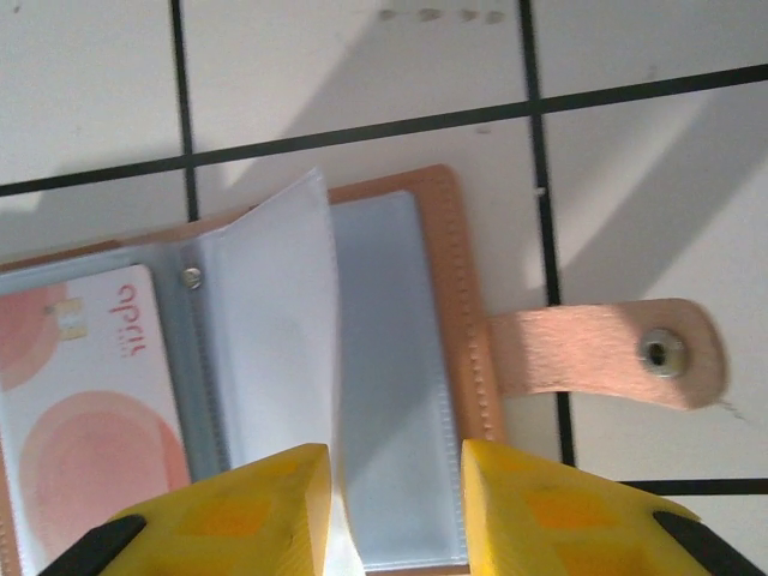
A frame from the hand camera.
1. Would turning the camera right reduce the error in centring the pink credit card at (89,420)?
no
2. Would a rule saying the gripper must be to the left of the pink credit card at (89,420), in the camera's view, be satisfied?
no
